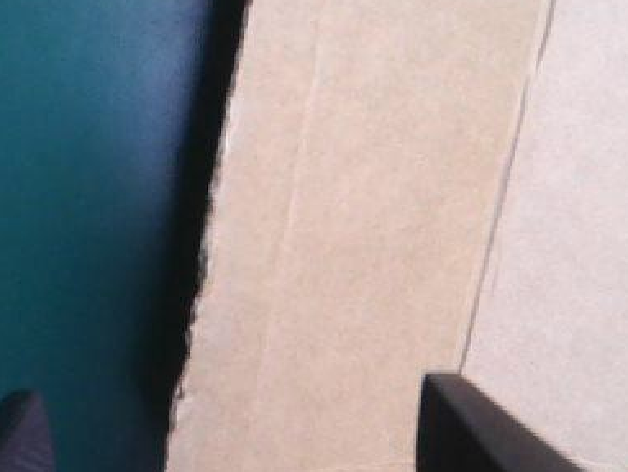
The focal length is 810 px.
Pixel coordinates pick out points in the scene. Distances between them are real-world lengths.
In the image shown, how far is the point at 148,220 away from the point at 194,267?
0.02 m

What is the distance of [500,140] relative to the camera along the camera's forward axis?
0.771 feet

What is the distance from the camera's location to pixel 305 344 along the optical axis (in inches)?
8.74

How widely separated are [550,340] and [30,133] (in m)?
0.16

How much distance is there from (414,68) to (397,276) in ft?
0.19

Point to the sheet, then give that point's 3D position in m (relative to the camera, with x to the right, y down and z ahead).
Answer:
[363, 205], at (0.013, -0.008, 0.225)

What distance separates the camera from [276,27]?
0.21 m

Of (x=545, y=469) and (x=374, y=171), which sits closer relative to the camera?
(x=545, y=469)

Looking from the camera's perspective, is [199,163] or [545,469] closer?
[545,469]

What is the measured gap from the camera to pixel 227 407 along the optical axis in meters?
0.21

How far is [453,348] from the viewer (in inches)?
9.41

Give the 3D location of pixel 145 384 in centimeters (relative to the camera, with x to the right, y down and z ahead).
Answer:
(-4.6, 4.1, 22.0)

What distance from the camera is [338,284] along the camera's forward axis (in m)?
0.22

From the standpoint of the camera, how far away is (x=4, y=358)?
209 mm

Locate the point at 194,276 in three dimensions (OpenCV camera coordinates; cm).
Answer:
(-3.3, 1.1, 22.1)

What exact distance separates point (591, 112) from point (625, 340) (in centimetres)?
6.8

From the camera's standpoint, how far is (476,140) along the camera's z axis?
0.23 meters

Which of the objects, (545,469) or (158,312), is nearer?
(545,469)
